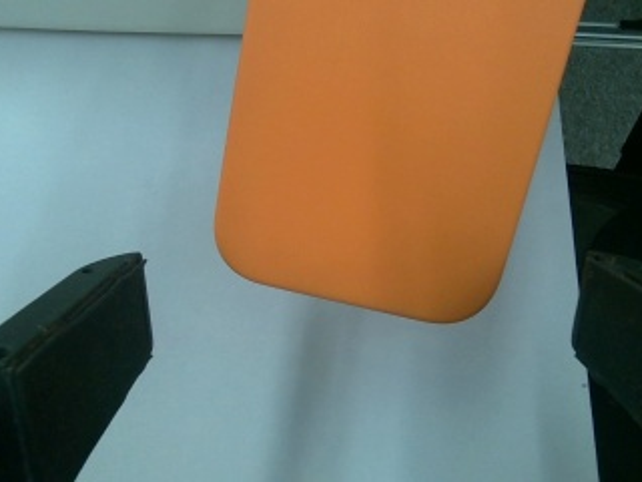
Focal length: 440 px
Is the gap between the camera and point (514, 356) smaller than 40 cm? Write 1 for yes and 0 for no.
1

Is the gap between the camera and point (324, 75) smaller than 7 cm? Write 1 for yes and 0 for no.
0

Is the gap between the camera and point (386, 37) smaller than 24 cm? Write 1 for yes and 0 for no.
1

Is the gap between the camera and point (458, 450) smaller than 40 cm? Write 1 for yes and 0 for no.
1

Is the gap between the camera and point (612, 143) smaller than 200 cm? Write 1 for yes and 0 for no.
1

